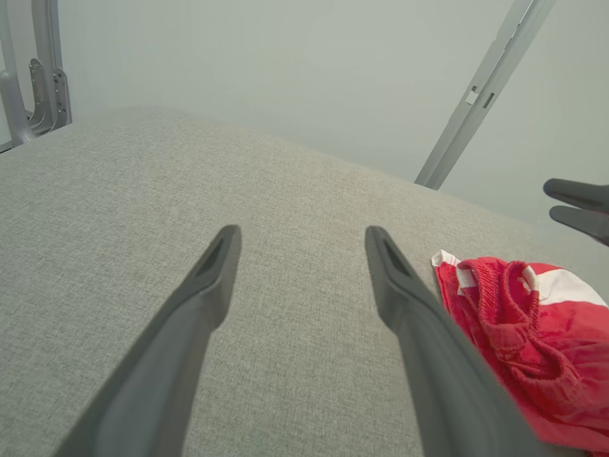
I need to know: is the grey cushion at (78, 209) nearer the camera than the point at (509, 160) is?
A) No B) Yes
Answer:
B)
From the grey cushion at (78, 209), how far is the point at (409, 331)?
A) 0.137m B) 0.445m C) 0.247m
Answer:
C)
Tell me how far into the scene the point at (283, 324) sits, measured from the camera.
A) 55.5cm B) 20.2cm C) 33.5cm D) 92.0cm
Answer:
B)
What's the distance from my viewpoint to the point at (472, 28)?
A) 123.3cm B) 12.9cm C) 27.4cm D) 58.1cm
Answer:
D)
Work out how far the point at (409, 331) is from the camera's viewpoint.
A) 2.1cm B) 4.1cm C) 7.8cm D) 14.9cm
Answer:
C)
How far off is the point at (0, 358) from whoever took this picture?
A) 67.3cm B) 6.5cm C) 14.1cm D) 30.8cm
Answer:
C)
